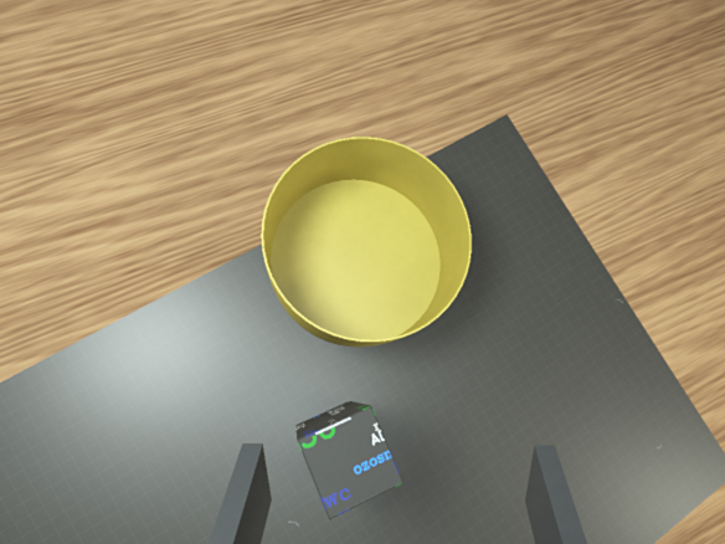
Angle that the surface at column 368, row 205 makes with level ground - 0 degrees
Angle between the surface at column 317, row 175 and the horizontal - 88 degrees
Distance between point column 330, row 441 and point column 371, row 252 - 18.7 cm
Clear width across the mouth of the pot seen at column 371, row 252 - 14.2 cm
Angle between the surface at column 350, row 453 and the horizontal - 0 degrees
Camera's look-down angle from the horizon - 76 degrees
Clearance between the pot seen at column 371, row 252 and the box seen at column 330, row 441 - 4.0 cm
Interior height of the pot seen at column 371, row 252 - 7.4 cm
